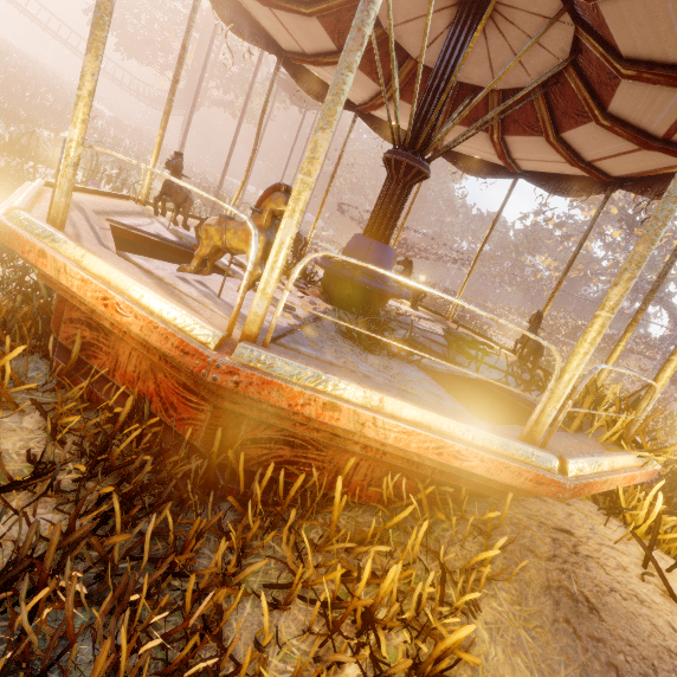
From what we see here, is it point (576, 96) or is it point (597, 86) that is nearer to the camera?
point (597, 86)

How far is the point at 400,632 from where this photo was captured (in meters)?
1.93

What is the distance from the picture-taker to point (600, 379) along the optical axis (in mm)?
5228

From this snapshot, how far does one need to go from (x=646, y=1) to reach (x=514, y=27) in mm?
2254

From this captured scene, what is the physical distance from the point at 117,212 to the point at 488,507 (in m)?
5.41

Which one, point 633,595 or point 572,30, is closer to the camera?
point 633,595

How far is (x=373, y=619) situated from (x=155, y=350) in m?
1.84

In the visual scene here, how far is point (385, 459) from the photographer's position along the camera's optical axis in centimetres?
239

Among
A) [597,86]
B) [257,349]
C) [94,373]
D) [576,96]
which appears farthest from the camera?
[576,96]

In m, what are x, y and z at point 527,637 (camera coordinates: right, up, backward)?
(0.98, -1.55, -1.95)

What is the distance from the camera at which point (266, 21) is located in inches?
238

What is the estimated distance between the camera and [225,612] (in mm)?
1778

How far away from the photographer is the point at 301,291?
213 inches

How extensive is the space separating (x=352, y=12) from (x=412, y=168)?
2499 millimetres

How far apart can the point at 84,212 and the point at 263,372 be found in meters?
3.30

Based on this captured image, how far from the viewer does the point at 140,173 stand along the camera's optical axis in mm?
22254

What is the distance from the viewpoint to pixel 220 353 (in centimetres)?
193

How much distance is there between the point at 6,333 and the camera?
3.06m

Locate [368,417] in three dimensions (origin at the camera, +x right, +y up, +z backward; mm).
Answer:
(160, -411, -1978)

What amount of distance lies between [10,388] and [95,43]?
2446 millimetres

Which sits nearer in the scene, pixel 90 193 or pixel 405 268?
pixel 90 193

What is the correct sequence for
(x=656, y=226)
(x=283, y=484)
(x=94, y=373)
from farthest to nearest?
(x=94, y=373) → (x=283, y=484) → (x=656, y=226)

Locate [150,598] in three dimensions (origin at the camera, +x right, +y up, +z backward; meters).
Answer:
(-0.91, -1.26, -1.87)
